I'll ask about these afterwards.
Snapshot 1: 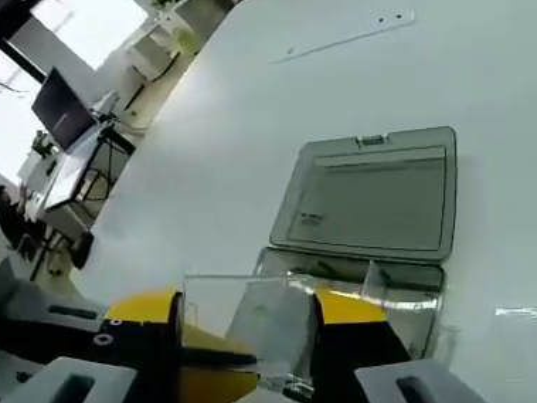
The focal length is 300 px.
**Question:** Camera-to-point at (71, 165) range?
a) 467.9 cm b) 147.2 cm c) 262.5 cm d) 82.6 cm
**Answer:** d)

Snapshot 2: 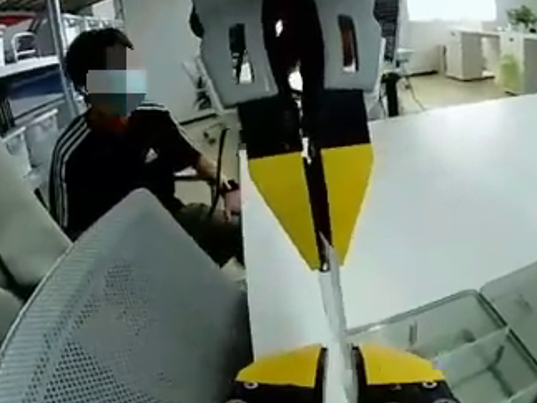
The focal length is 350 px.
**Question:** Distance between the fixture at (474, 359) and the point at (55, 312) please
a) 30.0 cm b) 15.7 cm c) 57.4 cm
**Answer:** a)

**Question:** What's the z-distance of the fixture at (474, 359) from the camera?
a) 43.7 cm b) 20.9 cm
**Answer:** b)

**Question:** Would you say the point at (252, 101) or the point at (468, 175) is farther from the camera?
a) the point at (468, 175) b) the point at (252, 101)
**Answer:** a)

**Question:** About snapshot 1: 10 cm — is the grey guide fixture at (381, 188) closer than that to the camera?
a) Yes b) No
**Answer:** b)

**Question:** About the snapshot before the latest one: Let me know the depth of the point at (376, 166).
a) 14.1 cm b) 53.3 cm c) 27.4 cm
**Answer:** c)

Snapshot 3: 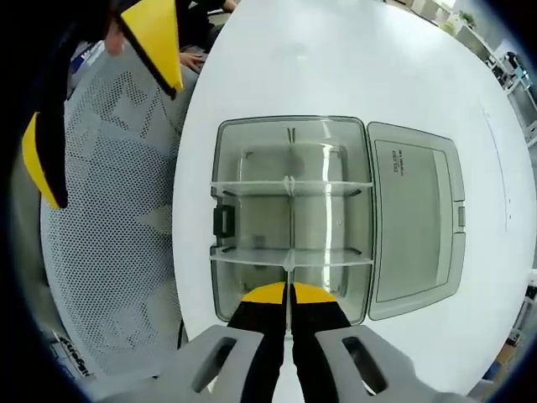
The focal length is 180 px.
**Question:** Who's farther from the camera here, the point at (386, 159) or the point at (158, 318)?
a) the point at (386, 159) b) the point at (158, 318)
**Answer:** b)

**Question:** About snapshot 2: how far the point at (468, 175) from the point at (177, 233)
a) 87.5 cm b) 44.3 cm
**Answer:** b)

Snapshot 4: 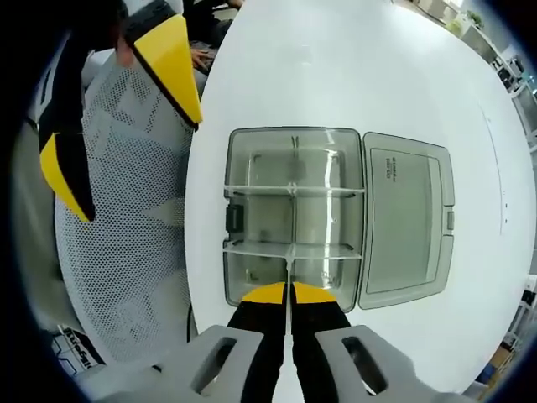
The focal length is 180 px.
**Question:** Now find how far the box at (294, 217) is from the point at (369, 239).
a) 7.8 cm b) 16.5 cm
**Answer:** a)

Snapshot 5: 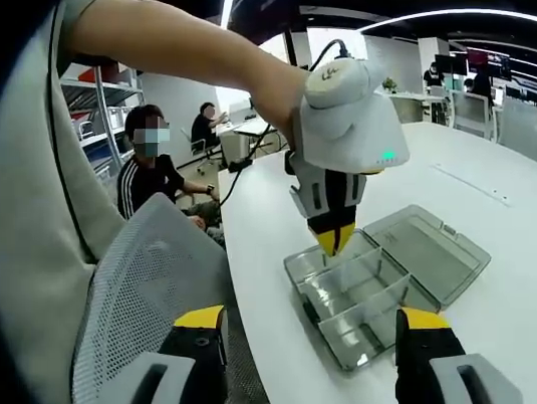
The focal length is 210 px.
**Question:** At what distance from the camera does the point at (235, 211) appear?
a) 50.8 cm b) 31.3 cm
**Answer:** a)

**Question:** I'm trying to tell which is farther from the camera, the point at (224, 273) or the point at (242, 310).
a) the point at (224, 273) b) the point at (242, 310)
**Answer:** a)

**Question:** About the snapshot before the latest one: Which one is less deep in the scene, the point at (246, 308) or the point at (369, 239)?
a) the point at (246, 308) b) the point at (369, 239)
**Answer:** a)

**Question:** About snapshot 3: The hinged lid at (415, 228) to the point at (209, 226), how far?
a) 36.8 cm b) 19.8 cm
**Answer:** b)

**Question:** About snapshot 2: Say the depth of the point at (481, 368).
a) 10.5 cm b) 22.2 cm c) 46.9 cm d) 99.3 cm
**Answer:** b)

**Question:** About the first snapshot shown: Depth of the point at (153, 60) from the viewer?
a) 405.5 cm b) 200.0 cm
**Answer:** a)

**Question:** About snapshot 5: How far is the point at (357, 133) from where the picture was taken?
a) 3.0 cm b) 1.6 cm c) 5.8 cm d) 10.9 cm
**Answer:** d)

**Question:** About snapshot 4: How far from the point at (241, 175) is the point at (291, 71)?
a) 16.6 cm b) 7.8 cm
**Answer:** a)

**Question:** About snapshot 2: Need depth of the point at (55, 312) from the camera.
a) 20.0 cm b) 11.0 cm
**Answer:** a)

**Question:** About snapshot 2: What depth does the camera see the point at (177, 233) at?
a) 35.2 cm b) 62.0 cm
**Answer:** a)

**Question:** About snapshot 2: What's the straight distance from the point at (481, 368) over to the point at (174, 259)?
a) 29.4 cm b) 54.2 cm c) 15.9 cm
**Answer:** a)

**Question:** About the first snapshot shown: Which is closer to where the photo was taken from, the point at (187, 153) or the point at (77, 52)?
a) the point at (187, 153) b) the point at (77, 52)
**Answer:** a)

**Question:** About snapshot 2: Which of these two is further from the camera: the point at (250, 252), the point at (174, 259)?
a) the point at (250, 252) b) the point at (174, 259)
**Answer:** a)

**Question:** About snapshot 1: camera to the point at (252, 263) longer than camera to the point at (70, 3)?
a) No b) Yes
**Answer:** a)

